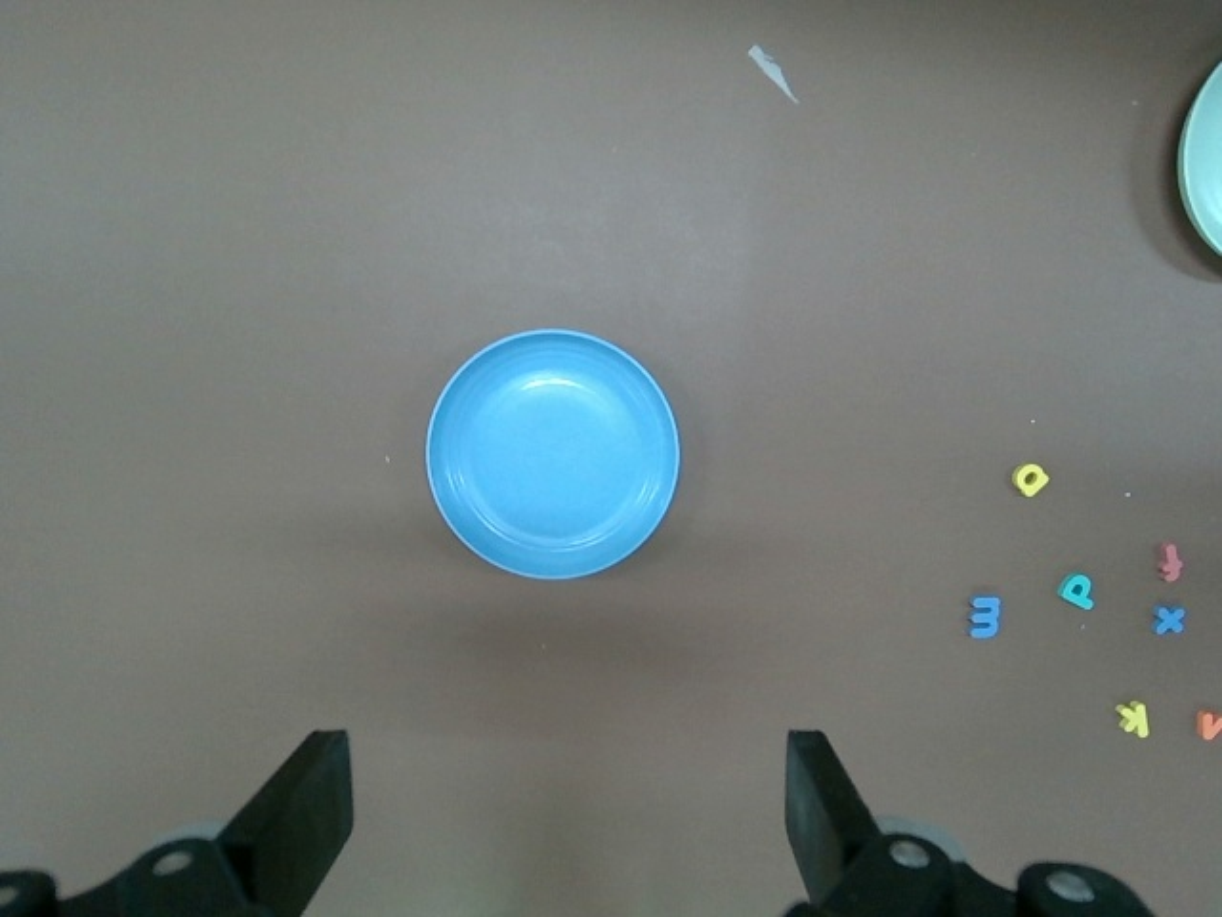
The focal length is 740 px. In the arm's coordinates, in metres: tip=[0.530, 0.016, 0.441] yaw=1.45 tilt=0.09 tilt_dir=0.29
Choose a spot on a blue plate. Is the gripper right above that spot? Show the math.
Blue plate: pixel (554, 438)
Spot straight below the gripper: (583, 449)
Offset right in the picture ≈ -0.023 m
Offset up in the picture ≈ 0.009 m
Picture right, in the arm's axes = (cos(yaw), sin(yaw)) = (cos(1.45), sin(1.45)) = (0.121, 0.993)
Picture up, in the arm's axes = (-sin(yaw), cos(yaw)) = (-0.993, 0.121)
Move = offset right × picture right + offset up × picture up = -0.023 × (0.121, 0.993) + 0.009 × (-0.993, 0.121) = (-0.012, -0.022) m
Target = tip + move = (0.530, 0.016) + (-0.012, -0.022) = (0.518, -0.006) m
Distance to move = √((-0.012)² + (-0.022)²) = 0.025 m
Lined up (within 0.02 m)? 0.025 ≥ 0.02, so no
